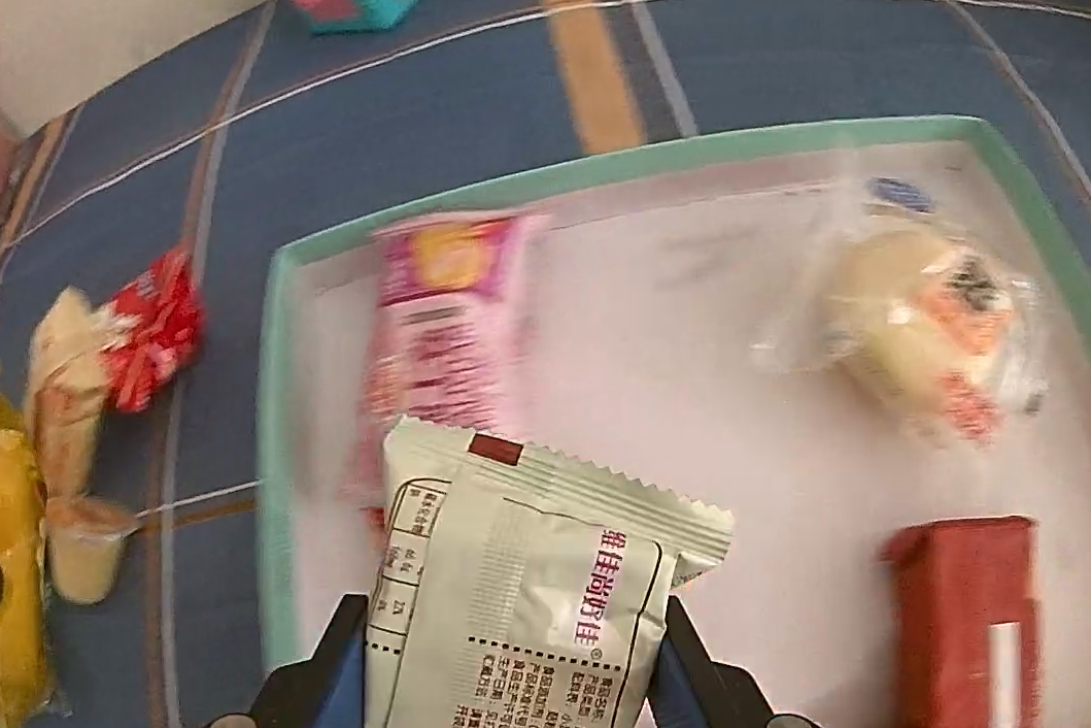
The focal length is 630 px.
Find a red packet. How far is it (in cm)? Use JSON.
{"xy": [965, 632], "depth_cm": 13.0}
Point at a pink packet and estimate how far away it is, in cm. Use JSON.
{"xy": [449, 313], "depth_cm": 18.2}
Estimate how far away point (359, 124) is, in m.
0.276
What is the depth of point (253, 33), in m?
0.351
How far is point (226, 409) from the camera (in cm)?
24.1
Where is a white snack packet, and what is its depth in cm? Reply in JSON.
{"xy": [521, 643], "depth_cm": 10.2}
